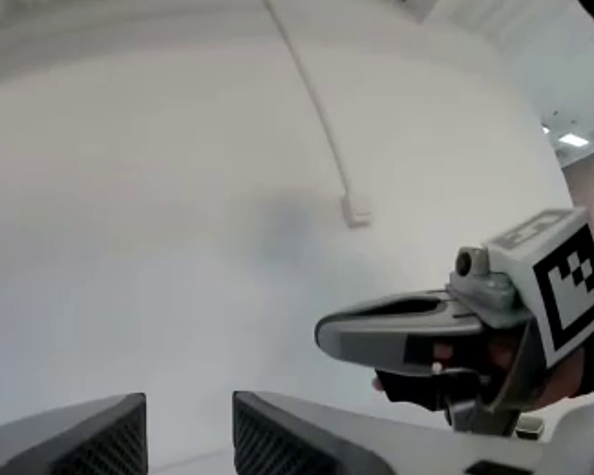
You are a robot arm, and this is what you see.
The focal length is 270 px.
- Compute the depth of the point at (x=211, y=263) in camera coordinates. Round it.
- 67 cm
- How far are the point at (x=236, y=278) and the point at (x=41, y=225) from each other? Round it.
- 56 cm
- The point at (x=236, y=278) is how far from the camera? Round it.
- 68 cm
- Order the point at (x=307, y=214) and the point at (x=393, y=158) by distance to the camera: which is closest?
- the point at (x=307, y=214)
- Where along the depth axis is the point at (x=278, y=88), counting from the camera? Round it.
- 90 cm
